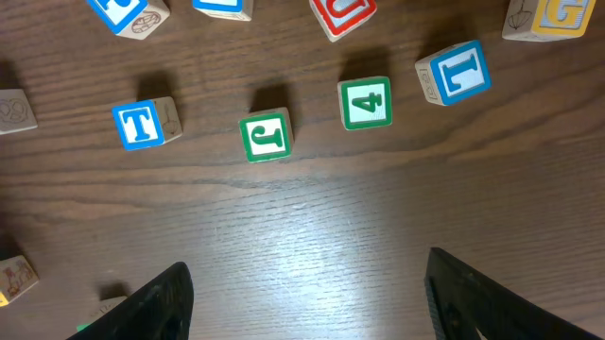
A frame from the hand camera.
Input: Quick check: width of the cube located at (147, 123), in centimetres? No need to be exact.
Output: 4
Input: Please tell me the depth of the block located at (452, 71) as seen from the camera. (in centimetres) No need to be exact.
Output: 18
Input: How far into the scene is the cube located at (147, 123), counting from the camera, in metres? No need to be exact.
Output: 0.20
